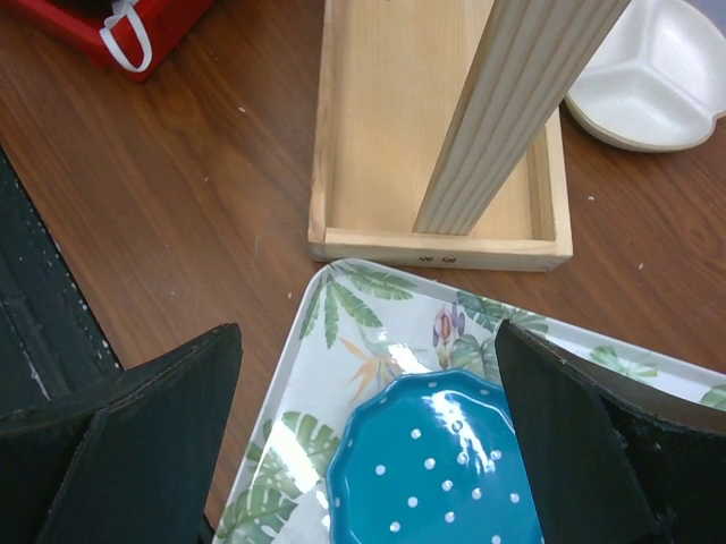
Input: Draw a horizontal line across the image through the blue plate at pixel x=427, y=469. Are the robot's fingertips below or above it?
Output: above
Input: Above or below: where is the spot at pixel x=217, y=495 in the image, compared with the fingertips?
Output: below
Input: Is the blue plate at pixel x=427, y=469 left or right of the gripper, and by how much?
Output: right by 48 mm
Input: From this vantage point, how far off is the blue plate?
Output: 375 mm
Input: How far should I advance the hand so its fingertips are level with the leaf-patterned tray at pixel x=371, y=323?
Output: 154 mm
